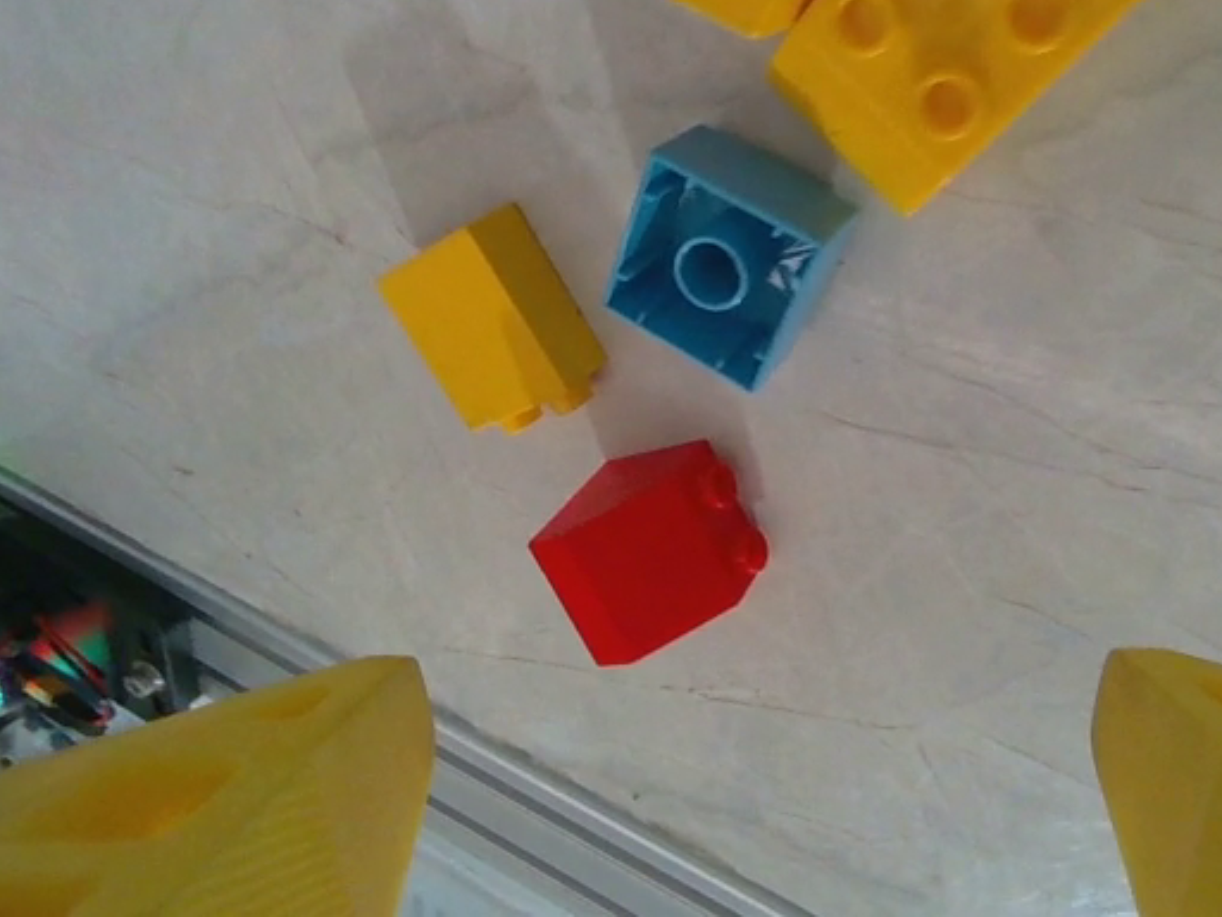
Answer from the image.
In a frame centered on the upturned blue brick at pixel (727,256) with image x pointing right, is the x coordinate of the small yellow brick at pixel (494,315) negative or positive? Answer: Negative
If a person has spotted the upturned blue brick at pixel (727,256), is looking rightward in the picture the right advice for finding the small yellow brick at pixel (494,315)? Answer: No
